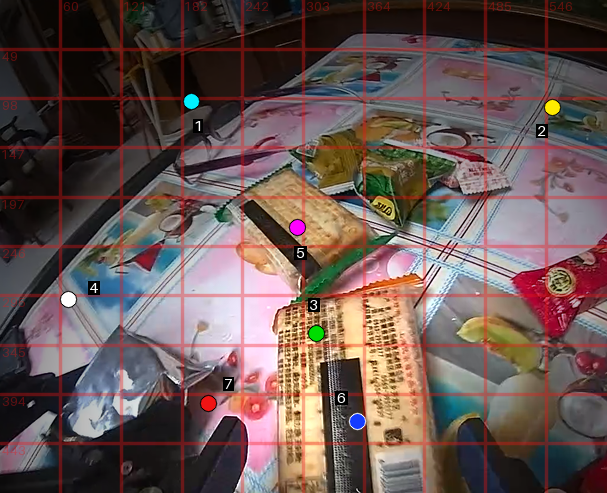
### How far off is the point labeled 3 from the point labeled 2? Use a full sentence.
The estimated distance from the point labeled 3 to the point labeled 2 is 11.8 inches.

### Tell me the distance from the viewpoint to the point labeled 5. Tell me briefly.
The point labeled 5 sits 7.4 inches from the camera.

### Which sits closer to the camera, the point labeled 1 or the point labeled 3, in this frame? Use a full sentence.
Out of the point labeled 1 and the point labeled 3, closest to the camera is the point labeled 3.

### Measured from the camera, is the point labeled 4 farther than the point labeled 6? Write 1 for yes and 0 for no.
1

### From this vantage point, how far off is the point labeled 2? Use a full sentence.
The point labeled 2 has a depth from the camera of 10.3 inches.

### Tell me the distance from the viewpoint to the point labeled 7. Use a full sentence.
The point labeled 7 lies at roughly 6.1 inches from the camera.

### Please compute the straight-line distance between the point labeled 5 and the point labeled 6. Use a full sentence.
The distance from the point labeled 5 to the point labeled 6 is 4.1 inches.

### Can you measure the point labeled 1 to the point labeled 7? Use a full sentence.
Going straight from the point labeled 1 to the point labeled 7 covers 78.9 inches.

